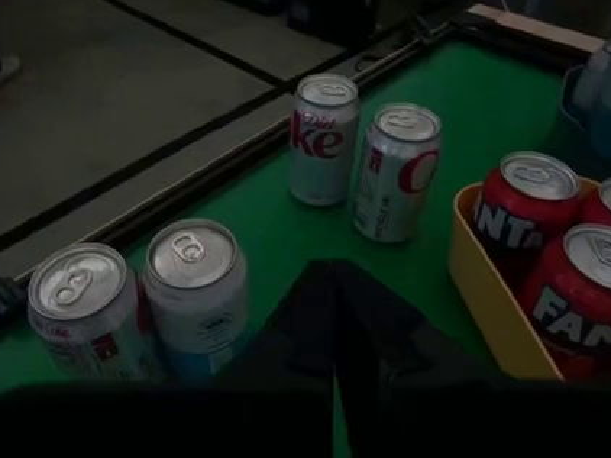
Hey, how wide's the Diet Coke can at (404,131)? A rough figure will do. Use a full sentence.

The Diet Coke can at (404,131) measures 6 centimeters across.

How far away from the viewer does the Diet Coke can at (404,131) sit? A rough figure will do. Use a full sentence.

The camera is separated from the Diet Coke can at (404,131) by 38 centimeters.

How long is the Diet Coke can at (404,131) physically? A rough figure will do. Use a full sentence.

The estimate for the length of the Diet Coke can at (404,131) is 13 centimeters.

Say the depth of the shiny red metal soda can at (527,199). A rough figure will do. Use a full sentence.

In this image, the depth of the shiny red metal soda can at (527,199) is roughly 33 centimeters.

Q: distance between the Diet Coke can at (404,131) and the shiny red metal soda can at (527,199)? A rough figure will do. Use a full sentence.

The Diet Coke can at (404,131) and the shiny red metal soda can at (527,199) are 11 centimeters apart.

